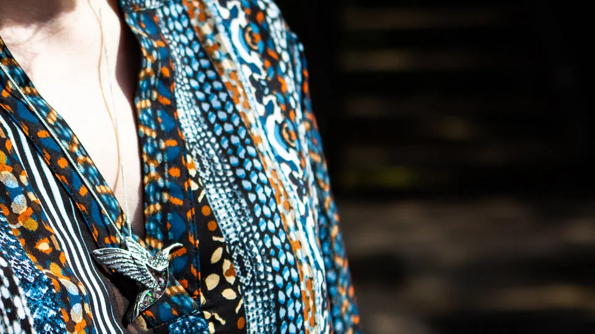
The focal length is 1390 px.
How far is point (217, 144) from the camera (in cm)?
101.8
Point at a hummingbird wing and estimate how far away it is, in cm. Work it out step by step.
Location: (125, 263)
Endpoints: (95, 248), (155, 280)
Apparent span = √((155 − 95)² + (280 − 248)²) = 68 px
Real span ≈ 4.5 cm
Distance = focal length × real span ÷ apparent span = 1390 × 4.5 ÷ 68 = 92.0 cm
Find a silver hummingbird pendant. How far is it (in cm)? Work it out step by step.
Location: (138, 269)
Endpoints: (108, 246), (164, 291)
Apparent span = √((164 − 108)² + (291 − 246)²) = 72 px
Real span ≈ 4.8 cm
Distance = focal length × real span ÷ apparent span = 1390 × 4.8 ÷ 72 = 92.7 cm
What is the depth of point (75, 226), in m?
0.922
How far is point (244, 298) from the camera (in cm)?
97.9
